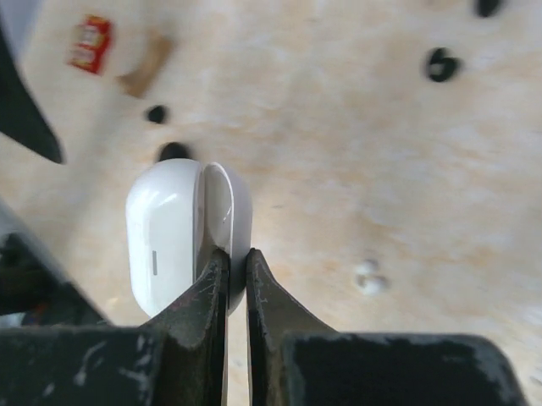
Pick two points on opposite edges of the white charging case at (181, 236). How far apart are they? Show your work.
Real size: about 4.6 cm
Edge pixels: (127, 240), (251, 231)
Apparent size = sqrt((251 - 127)^2 + (240 - 231)^2) = 124 px
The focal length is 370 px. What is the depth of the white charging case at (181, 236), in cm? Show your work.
Depth = focal length * real size / apparent size = 370 * 4.6 / 124 = 13.7 cm
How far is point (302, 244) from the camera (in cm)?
33.1
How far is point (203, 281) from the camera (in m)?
0.105
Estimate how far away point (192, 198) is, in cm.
13.3
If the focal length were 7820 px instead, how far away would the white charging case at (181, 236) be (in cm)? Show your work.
Depth = focal length * real size / apparent size = 7820 * 4.6 / 124 = 290.1 cm
